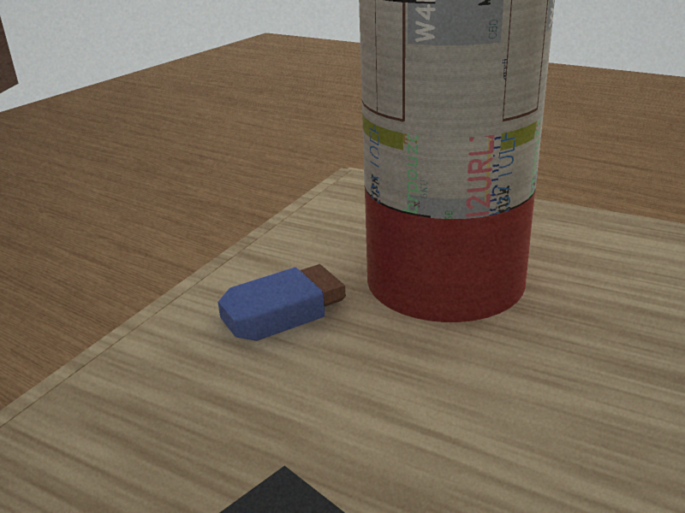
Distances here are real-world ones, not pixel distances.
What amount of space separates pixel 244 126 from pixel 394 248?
12.579 ft

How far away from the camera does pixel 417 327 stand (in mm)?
240

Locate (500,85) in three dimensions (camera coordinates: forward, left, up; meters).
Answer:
(0.202, -0.046, 0.050)

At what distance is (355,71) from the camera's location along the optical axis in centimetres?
493.9

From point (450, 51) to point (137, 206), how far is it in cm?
301.0

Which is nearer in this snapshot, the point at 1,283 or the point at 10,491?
the point at 10,491

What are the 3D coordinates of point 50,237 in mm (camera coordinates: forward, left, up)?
(2824, 1185, 78)

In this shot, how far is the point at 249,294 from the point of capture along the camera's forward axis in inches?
9.51

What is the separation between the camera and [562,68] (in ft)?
15.63

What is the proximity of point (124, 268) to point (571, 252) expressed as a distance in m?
2.46

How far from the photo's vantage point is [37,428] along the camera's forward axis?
0.665 feet

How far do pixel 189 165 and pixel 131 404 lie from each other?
11.035 ft

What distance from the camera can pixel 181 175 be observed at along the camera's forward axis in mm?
3348

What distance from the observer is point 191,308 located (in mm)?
256

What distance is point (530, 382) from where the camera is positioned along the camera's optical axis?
0.694ft

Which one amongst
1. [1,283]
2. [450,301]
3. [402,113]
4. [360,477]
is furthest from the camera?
[1,283]

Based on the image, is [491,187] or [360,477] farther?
[491,187]

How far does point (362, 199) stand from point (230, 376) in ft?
0.46

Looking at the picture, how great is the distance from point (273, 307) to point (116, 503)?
3.18 inches

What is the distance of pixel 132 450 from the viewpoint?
19.4cm

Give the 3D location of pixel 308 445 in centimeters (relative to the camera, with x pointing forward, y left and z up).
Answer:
(19.2, 0.9, -5.2)

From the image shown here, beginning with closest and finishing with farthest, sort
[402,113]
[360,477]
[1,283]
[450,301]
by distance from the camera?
[360,477]
[402,113]
[450,301]
[1,283]
